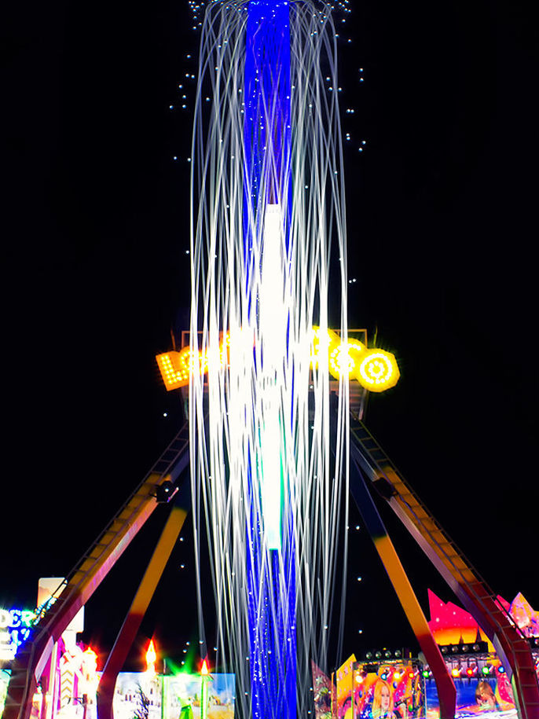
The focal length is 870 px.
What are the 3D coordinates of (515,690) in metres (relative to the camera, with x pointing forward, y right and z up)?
(22.70, 6.50, -8.75)

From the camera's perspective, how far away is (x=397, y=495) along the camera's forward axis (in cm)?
2786

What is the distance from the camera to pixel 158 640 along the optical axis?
69.6m

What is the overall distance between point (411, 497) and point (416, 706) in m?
12.9

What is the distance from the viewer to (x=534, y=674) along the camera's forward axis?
22.7 meters

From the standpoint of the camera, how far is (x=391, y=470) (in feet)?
93.4

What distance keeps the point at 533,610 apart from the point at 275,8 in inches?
1094

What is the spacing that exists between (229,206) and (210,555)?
11.2 m

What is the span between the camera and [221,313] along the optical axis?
26122 millimetres

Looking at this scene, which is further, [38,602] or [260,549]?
[38,602]

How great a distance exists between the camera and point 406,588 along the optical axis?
2637 cm

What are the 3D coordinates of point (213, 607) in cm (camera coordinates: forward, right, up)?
(7310, -478, -2110)

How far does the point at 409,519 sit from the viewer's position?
89.9 feet

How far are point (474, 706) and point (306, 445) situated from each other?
649 inches

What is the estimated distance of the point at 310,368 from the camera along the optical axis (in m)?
29.9

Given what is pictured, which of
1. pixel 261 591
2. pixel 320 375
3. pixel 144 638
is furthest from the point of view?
pixel 144 638

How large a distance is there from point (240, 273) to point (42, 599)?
63.1 feet

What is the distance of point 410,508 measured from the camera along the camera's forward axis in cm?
2764

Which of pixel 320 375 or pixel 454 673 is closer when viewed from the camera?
pixel 320 375

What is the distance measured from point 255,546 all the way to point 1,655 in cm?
1645

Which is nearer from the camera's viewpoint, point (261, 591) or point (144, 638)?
point (261, 591)

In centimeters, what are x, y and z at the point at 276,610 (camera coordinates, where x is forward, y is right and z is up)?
(2445, 19, -715)

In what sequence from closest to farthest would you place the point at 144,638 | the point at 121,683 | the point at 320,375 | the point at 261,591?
the point at 261,591, the point at 320,375, the point at 121,683, the point at 144,638
